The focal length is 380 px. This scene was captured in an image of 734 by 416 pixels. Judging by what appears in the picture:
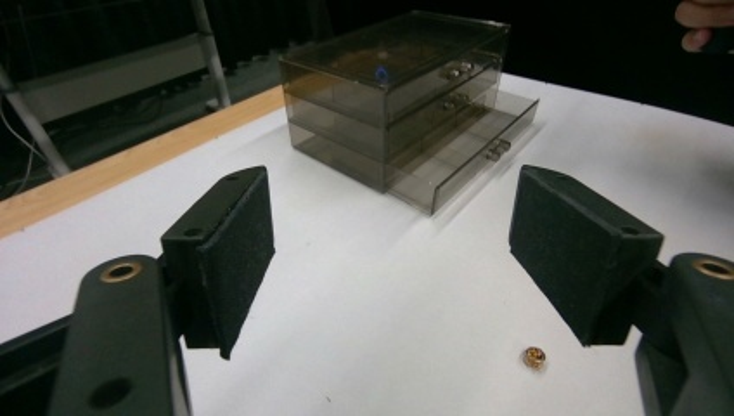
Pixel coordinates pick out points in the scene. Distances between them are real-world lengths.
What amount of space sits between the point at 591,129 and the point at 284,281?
0.405 m

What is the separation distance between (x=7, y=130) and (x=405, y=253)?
1.971m

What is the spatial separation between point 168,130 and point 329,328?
193.8 centimetres

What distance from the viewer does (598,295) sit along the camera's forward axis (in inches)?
3.14

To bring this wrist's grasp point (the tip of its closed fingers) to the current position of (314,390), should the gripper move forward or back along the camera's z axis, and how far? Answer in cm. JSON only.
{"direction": "forward", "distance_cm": 11.3}

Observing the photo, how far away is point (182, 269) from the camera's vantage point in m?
0.075

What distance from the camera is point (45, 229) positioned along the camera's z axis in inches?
13.58

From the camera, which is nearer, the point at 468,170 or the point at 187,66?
the point at 468,170

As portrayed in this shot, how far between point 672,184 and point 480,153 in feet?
0.648

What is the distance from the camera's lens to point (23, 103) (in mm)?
1327

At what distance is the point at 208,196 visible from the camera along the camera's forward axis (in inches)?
3.63

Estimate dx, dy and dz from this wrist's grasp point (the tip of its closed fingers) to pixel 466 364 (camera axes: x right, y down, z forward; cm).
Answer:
(5.2, 9.6, 12.3)

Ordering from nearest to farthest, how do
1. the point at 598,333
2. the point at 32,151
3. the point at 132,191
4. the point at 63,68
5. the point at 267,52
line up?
the point at 598,333, the point at 132,191, the point at 32,151, the point at 63,68, the point at 267,52

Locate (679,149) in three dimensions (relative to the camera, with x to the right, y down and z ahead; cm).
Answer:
(34.8, -6.5, 41.6)

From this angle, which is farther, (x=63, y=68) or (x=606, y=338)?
(x=63, y=68)

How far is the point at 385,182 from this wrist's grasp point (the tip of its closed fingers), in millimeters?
246

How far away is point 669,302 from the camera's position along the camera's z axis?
6.9 cm

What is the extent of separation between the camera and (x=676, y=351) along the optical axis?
0.220ft

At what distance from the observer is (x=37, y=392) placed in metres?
0.062

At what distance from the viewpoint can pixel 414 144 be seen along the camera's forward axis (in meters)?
0.374

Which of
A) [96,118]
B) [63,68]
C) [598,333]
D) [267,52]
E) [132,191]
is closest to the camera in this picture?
[598,333]

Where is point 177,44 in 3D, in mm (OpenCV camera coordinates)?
(-853, -736, 1677)

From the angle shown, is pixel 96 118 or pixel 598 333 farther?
pixel 96 118

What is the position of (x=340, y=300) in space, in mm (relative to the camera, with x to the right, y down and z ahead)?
(-20, 67, 273)

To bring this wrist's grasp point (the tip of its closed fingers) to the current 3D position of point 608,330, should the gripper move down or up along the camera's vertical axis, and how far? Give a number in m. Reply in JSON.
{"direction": "down", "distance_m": 0.025}

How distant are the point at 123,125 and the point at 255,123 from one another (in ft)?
6.154

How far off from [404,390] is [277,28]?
2.719 meters
